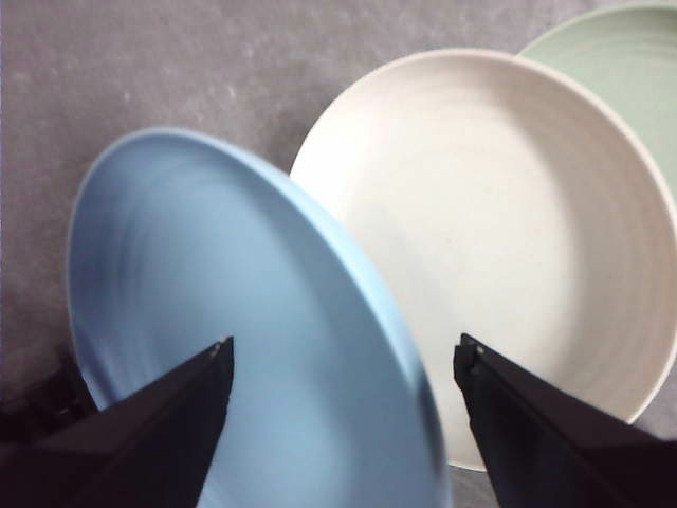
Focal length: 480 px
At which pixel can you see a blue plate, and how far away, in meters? [264, 349], 0.185 meters
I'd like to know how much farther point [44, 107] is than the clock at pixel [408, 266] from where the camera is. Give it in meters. not in view
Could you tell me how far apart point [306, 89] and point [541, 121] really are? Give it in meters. 0.238 meters
